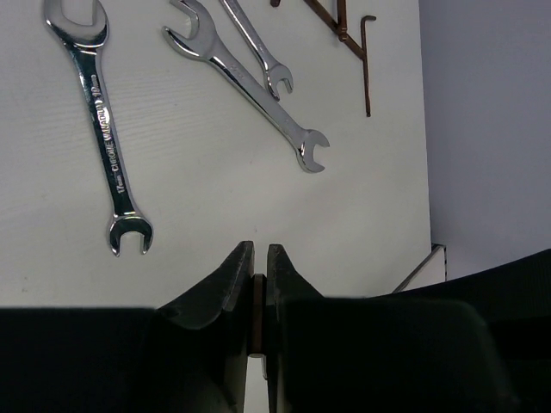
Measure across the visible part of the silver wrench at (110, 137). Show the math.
Physical size ~ 16.2 cm
Endpoints: (78, 24), (143, 253)
Size in pixels = sqrt((143 - 78)**2 + (253 - 24)**2) = 238 px
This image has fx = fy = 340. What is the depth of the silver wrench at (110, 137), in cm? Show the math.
Depth = focal length * physical size / size in pixels = 340 * 16.2 / 238 = 23.1 cm
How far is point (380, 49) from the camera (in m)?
0.451
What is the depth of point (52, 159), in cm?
21.5
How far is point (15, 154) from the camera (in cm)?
20.2
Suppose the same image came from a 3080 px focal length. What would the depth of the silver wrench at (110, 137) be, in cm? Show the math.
Depth = focal length * physical size / size in pixels = 3080 * 16.2 / 238 = 209.6 cm
